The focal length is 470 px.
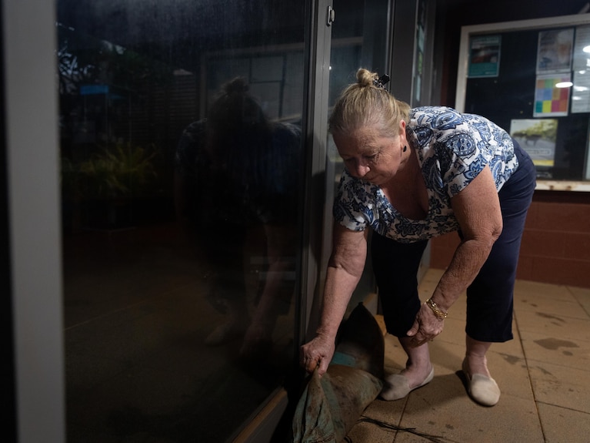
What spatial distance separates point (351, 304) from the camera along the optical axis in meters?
2.24

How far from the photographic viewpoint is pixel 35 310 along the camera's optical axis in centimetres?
55

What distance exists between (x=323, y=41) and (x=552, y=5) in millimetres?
2838

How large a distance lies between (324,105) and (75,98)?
978 millimetres

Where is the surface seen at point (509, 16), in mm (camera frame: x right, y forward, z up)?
(1615, 3547, 1541)

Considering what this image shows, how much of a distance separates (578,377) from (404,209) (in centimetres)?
113

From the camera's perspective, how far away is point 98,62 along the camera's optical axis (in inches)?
27.8

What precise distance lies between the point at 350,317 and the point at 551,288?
227 cm

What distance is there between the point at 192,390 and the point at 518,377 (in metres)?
1.41

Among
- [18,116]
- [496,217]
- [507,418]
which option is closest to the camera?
[18,116]

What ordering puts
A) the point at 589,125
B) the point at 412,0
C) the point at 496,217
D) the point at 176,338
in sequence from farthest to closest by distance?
the point at 589,125, the point at 412,0, the point at 496,217, the point at 176,338

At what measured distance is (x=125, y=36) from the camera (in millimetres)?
760

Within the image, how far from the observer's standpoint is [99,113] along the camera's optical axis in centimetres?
72

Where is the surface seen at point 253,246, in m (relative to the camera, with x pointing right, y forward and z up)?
(-0.12, 1.38, -0.07)

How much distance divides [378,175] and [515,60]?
9.27 ft

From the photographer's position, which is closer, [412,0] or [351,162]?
[351,162]

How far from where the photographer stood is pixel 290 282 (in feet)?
5.16

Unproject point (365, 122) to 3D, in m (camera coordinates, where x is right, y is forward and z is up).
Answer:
(0.19, 1.23, 0.26)

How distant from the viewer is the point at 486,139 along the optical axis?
1.35 meters

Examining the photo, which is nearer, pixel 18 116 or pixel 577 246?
pixel 18 116

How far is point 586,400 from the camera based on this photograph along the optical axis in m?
1.74

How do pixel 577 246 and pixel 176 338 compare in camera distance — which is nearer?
pixel 176 338

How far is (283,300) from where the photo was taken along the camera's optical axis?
1.55 m
